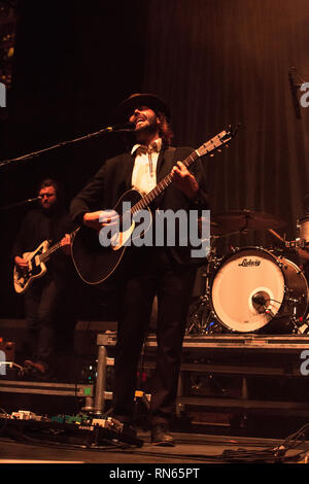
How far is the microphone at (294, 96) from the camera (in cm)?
421.1
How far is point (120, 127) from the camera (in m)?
3.055
